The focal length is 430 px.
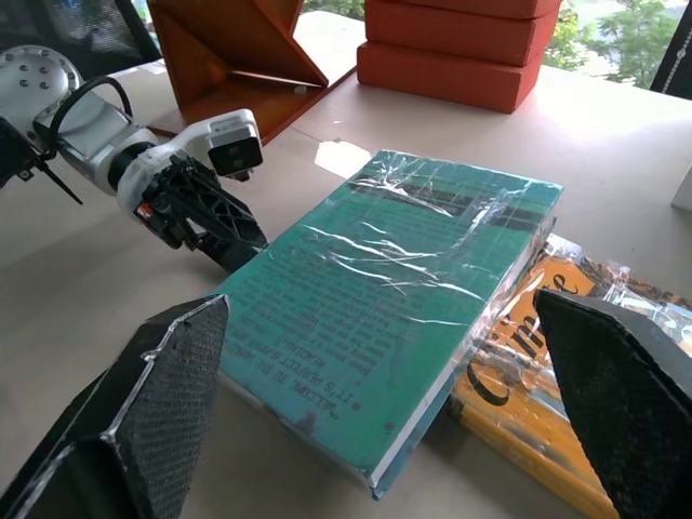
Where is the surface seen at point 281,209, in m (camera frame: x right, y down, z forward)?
(-0.054, -0.047, 0.401)

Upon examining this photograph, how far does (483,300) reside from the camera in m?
0.239

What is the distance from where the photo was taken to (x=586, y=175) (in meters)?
0.415

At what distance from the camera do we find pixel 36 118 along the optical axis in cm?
31.2

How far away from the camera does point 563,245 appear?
1.007 feet

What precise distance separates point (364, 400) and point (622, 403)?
0.147m

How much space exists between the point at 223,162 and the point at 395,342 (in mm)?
199

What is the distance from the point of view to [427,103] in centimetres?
54.5

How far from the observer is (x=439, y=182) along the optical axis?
1.059 ft

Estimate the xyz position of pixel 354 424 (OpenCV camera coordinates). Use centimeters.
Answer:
(0.7, 7.7, 19.8)

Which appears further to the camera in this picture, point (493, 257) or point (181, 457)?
point (493, 257)

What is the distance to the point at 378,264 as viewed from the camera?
0.896 ft

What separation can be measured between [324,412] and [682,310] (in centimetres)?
23.0

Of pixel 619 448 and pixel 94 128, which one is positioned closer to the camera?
pixel 619 448

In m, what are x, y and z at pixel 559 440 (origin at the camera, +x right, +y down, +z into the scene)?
(0.109, 0.090, 0.208)

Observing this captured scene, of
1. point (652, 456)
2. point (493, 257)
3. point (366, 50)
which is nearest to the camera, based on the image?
point (652, 456)

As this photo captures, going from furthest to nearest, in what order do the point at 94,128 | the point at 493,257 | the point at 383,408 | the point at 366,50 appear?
the point at 366,50
the point at 94,128
the point at 493,257
the point at 383,408

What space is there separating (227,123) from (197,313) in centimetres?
26.6

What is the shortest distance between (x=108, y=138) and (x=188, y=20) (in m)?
0.269

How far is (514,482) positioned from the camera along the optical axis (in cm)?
21.8

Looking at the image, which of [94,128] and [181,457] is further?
[94,128]

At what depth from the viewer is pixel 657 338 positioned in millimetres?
69

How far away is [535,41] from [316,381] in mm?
463
